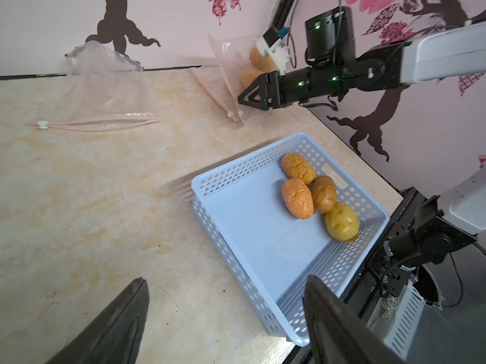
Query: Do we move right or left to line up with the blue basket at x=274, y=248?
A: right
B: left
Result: A
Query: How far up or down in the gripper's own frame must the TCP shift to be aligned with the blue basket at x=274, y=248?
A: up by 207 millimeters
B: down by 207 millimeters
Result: B
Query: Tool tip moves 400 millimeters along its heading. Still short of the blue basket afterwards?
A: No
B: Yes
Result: A
